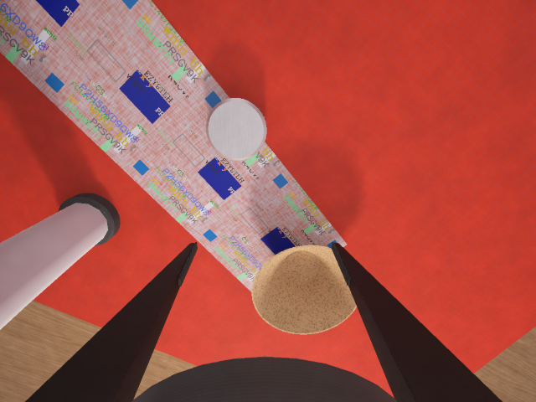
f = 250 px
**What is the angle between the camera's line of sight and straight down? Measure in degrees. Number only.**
21

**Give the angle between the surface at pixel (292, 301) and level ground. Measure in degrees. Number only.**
54

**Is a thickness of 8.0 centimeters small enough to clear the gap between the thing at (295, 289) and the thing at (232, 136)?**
Yes

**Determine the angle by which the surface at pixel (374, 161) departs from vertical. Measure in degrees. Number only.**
90

